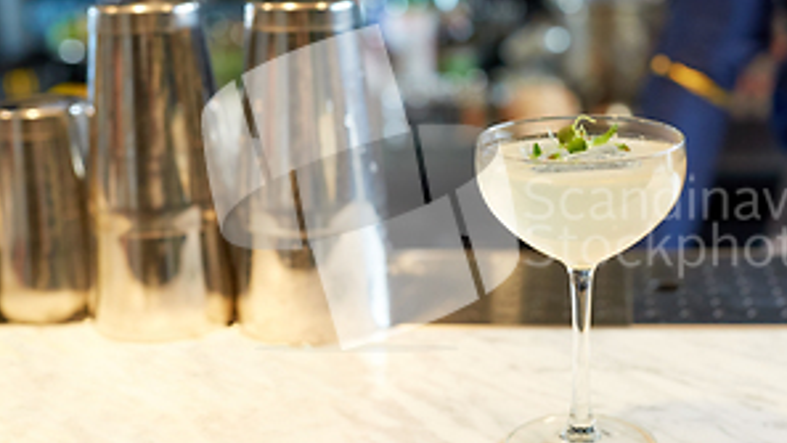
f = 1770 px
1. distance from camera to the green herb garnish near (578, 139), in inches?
Roughly 32.9 inches.
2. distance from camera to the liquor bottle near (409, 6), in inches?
Roughly 91.2 inches.
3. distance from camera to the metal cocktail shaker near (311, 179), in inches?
Roughly 38.1 inches.
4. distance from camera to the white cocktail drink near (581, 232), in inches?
Roughly 32.7 inches.
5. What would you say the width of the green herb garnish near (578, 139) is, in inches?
Probably around 0.6 inches.
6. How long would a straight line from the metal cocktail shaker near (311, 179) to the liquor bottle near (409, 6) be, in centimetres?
approx 136.8 centimetres
